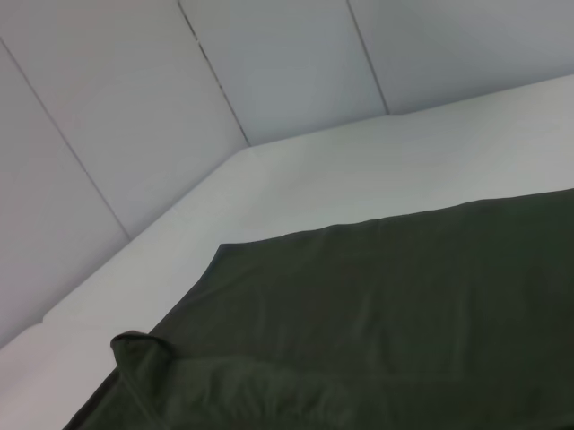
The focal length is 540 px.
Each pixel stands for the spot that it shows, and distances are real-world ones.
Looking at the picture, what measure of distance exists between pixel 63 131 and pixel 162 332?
0.46 meters

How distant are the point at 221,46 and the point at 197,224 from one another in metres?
0.41

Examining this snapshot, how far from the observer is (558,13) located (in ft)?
2.51

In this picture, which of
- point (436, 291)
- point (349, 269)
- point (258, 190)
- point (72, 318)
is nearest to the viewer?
point (436, 291)

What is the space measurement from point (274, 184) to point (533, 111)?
418 mm

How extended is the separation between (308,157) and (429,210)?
0.40 metres

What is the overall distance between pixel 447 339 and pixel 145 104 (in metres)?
0.81

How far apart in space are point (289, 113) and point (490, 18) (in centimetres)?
44.3

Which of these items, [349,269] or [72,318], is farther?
[72,318]

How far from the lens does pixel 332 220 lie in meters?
0.72

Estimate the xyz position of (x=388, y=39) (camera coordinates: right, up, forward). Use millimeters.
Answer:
(163, 298, 919)

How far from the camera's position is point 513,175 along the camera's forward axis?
2.031ft

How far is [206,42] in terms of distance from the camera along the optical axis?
44.79 inches

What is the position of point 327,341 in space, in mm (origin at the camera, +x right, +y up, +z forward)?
(33, -114, 496)

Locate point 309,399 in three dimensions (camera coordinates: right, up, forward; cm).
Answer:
(1.4, -14.7, 44.0)

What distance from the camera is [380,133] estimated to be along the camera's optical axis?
3.067 feet

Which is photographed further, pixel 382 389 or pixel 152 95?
pixel 152 95

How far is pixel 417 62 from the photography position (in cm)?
91.5

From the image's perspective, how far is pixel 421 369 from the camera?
1.366 feet

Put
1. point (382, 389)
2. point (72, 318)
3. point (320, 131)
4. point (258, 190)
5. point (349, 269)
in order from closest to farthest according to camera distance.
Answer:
1. point (382, 389)
2. point (349, 269)
3. point (72, 318)
4. point (258, 190)
5. point (320, 131)

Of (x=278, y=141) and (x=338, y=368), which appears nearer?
(x=338, y=368)

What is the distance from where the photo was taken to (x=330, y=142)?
1.01 m

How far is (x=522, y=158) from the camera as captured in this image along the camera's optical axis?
2.115ft
